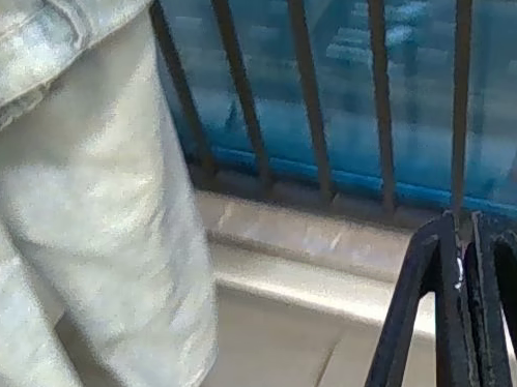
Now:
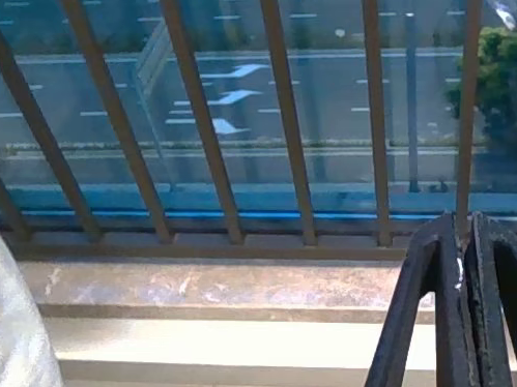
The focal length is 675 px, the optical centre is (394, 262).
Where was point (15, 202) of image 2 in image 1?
[206, 137]
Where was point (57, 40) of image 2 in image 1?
[271, 14]
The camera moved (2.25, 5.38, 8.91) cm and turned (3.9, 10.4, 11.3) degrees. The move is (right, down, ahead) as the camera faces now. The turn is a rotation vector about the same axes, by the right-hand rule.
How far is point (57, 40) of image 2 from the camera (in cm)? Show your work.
Match in image 1: (271, 14)
Lens distortion: small
Corrected for the turn = (271, 14) rotated by (-3.9, -10.4, -11.3) degrees = (99, 94)
Parallax in y = 94 - 40 = 54 px
Pixels from centre = 94 - 262 = -168 px
Depth = (focal length * move down - pixels from centre * move ahead) / parallax = (675 * 5.38 - (-168) * 8.91) / 54 = (3631.5 - (-1496.88)) / 54 = 5128.38 / 54 = 95.0 cm
